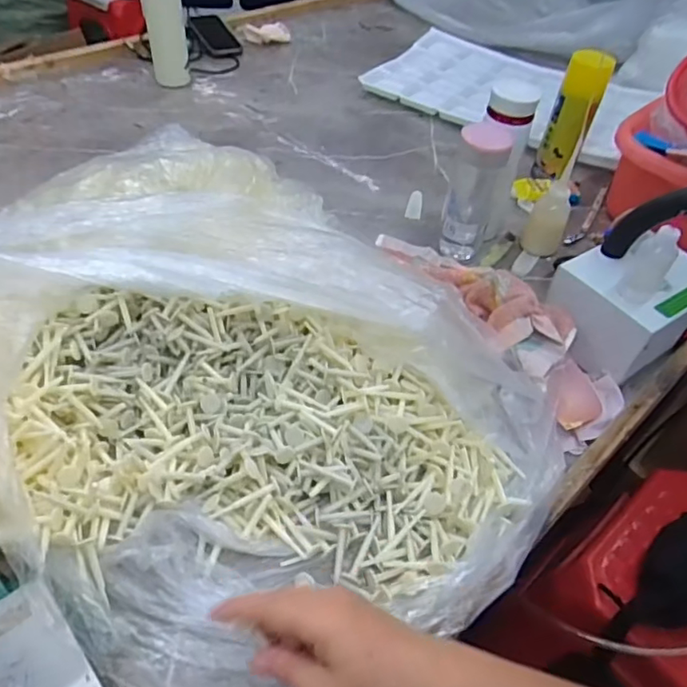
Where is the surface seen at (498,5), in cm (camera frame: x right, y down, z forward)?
(36.7, -79.8, 133.2)

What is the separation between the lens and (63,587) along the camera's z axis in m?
0.43

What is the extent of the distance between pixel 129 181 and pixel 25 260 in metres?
0.18

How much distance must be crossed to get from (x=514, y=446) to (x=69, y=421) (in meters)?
0.45

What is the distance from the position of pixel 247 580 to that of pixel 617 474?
2.524 ft

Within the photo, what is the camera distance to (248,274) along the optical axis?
1.831 ft

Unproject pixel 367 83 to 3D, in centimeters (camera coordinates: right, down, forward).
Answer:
(5.0, -53.2, 115.2)

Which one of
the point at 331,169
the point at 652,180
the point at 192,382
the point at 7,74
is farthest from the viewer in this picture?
the point at 7,74

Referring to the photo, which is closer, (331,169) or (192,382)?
(192,382)

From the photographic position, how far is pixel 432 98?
3.785ft

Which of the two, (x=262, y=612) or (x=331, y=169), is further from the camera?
(x=331, y=169)

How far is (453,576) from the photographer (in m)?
0.47

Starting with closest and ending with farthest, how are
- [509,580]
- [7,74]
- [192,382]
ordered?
[509,580], [192,382], [7,74]

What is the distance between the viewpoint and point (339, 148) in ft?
3.26

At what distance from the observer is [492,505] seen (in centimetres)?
53.3

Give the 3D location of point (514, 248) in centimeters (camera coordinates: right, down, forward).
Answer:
(25.4, -14.2, 83.6)

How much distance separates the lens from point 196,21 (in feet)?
4.10

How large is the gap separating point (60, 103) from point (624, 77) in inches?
45.62

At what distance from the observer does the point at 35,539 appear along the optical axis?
0.45 metres

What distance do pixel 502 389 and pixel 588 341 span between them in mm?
146

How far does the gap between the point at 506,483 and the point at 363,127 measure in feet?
2.43

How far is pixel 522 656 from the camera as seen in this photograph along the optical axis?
2.156 ft

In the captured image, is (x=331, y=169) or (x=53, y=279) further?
(x=331, y=169)
